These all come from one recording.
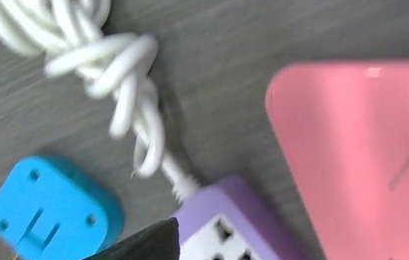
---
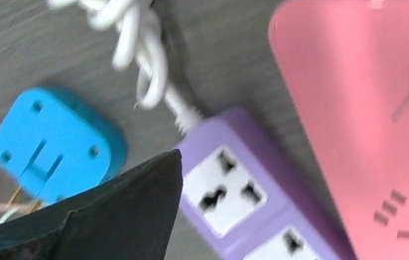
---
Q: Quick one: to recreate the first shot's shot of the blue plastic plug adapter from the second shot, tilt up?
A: yes
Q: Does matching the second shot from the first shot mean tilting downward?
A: yes
